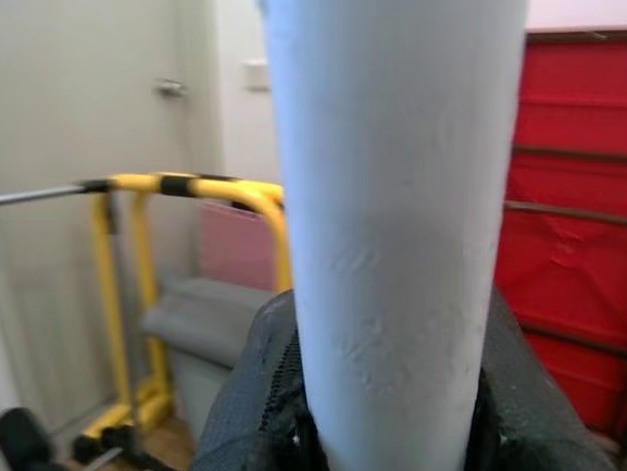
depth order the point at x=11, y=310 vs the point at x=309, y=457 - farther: The point at x=11, y=310
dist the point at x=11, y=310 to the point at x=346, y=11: 1176 millimetres
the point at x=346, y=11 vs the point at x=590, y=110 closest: The point at x=346, y=11
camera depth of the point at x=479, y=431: 61 millimetres
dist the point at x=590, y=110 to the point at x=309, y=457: 949 millimetres
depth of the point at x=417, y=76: 48 millimetres
